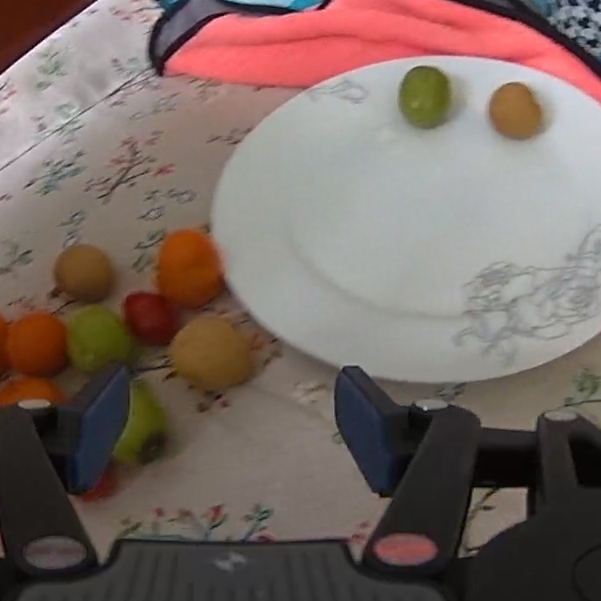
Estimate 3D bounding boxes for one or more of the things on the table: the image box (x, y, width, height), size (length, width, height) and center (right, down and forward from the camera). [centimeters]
orange fruit: [156, 229, 66, 79]; [2.5, 2.4, 3.0]; [-4.4, -0.9, 24.5] cm

